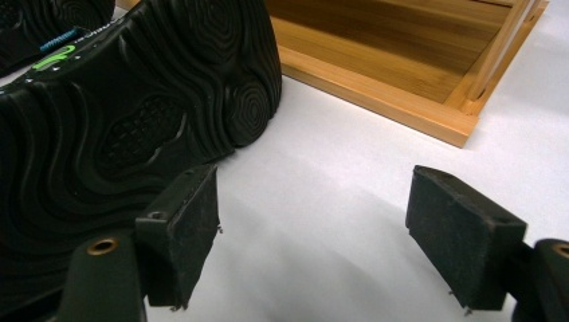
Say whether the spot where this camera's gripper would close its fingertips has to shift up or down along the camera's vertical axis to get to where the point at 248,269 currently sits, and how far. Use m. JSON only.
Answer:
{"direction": "down", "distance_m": 0.040}

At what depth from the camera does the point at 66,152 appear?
97mm

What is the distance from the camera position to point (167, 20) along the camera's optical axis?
0.366ft

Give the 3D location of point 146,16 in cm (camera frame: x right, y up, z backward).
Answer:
(-5.0, 5.3, -10.6)

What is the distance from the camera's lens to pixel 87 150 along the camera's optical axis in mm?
102

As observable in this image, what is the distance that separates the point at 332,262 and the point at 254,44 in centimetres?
11.4

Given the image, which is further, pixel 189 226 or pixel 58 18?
pixel 58 18

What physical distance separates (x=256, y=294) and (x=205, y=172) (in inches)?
2.30

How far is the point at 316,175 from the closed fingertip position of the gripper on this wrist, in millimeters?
44

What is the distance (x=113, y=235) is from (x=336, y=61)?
0.198 meters

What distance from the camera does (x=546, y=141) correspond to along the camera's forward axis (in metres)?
0.163

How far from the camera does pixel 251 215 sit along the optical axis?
0.141 meters

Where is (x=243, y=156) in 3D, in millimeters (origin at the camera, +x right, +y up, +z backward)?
(-23, 3, -167)

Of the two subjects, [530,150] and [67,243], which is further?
[530,150]

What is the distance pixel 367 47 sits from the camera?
23.4 cm

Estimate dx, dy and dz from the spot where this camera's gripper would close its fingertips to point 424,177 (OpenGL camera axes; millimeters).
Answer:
(35, 1, 22)

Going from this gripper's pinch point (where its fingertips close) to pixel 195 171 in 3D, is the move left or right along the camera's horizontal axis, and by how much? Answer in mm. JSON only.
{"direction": "left", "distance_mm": 37}

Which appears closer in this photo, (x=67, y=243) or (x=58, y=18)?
(x=67, y=243)

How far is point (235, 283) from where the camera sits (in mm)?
121

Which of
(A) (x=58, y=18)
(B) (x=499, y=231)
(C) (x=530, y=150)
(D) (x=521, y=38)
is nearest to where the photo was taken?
(B) (x=499, y=231)

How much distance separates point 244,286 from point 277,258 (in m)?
0.018

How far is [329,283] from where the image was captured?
11.8 centimetres

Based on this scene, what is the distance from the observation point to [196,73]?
12.7cm

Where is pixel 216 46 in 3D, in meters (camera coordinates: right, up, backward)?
(-0.031, 0.052, -0.132)

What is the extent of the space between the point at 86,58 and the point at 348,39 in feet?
0.663

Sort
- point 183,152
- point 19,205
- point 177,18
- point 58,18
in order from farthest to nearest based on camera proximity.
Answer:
point 58,18 > point 183,152 > point 177,18 > point 19,205

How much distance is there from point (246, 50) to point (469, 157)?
133 mm
